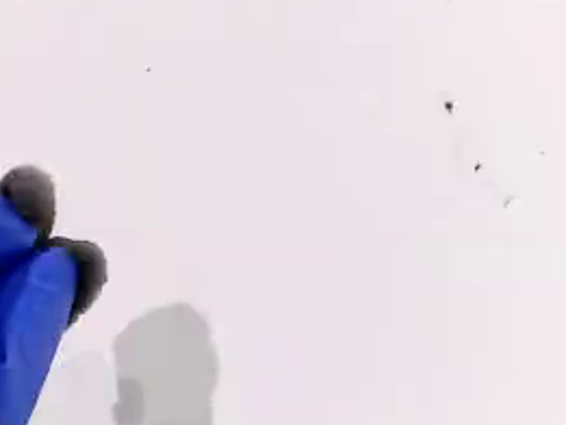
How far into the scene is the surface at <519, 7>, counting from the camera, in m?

0.141m

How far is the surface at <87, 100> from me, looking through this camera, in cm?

18.7cm

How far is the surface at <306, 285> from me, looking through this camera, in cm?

14.7cm

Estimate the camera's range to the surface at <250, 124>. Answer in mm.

162mm

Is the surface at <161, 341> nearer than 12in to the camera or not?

yes

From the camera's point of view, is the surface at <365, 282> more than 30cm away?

no

